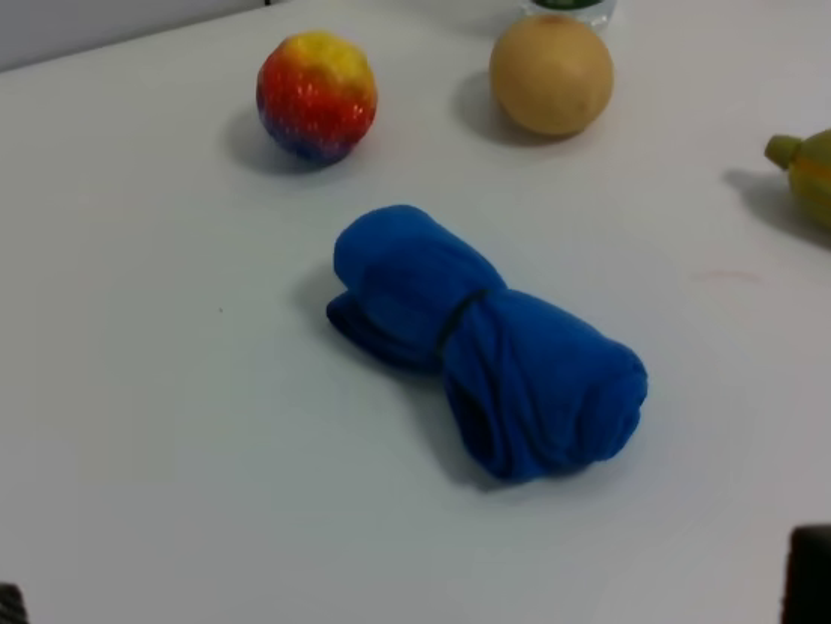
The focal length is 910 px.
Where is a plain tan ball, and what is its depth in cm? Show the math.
Position in the image: (550, 71)
Endpoints: (491, 76), (613, 76)
Size in the image = 613 - 491 = 122 px
Real size ≈ 7.0 cm
Depth = focal length · real size / size in the image = 910 · 7.0 / 122 = 52.2 cm
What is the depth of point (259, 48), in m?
0.652
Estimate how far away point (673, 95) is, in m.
0.576
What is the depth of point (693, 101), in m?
0.571
